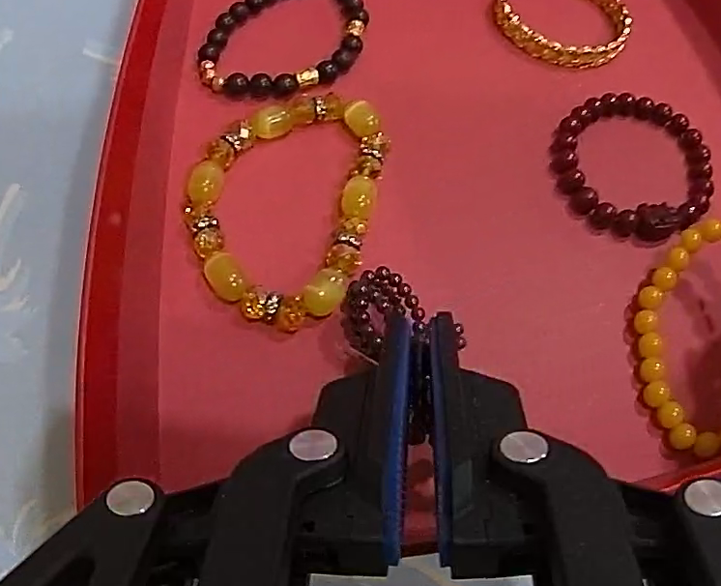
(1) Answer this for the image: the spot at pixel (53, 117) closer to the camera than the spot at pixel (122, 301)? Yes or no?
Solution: No.
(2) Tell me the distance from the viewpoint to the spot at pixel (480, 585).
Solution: 135 millimeters.
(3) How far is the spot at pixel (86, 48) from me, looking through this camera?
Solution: 197 millimeters.
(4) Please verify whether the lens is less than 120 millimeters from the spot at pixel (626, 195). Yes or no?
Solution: No.
